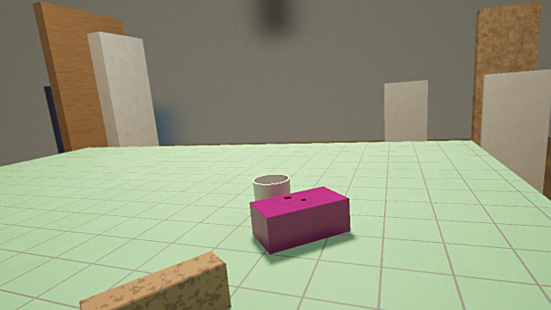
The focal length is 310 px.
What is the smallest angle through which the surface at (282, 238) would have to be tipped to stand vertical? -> roughly 0 degrees
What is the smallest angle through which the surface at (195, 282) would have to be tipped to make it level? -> roughly 89 degrees
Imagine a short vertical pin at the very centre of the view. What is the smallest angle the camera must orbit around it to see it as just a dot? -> roughly 79 degrees
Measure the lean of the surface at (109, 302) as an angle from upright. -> roughly 90 degrees
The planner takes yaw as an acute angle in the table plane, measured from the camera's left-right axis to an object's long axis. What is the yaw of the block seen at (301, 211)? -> roughly 23 degrees
